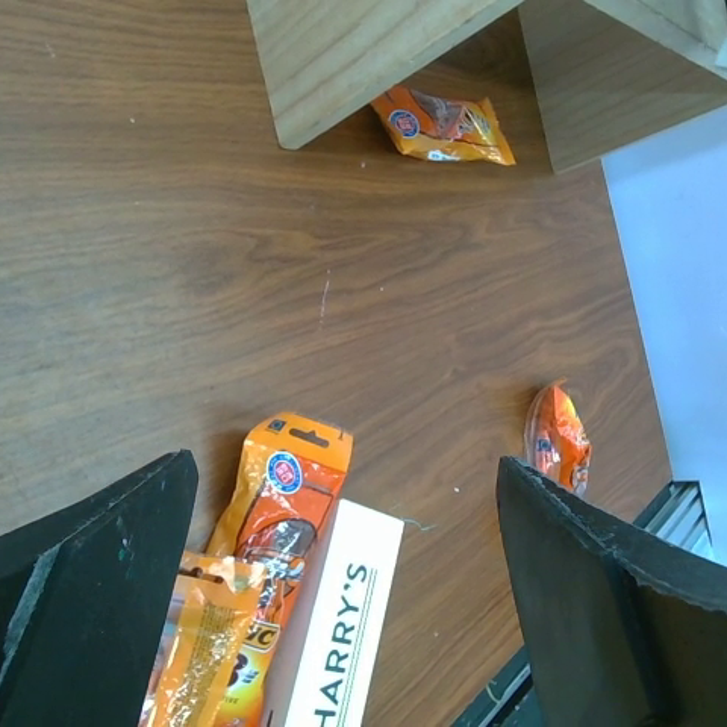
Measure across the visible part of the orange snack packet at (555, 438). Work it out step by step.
Actual size ≈ 5.5 cm
Edges: (526, 438), (586, 438)
Apparent size = 586 − 526 = 60 px
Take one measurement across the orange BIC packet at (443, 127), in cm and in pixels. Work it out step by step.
Actual size ≈ 4.8 cm
Edges: (439, 159), (448, 100)
Apparent size = √((448 − 439)² + (159 − 100)²) = 60 px
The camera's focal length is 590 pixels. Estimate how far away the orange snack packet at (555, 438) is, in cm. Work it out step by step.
Depth = focal length × actual size / apparent size = 590 × 5.5 / 60 = 54.1 cm
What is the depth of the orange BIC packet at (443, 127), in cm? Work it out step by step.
Depth = focal length × actual size / apparent size = 590 × 4.8 / 60 = 47.2 cm
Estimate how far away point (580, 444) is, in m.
0.547
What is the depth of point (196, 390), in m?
0.340
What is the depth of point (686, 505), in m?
0.812
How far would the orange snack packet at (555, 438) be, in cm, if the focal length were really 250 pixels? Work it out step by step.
Depth = focal length × actual size / apparent size = 250 × 5.5 / 60 = 22.9 cm
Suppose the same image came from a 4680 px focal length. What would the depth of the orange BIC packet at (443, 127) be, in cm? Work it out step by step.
Depth = focal length × actual size / apparent size = 4680 × 4.8 / 60 = 374.4 cm
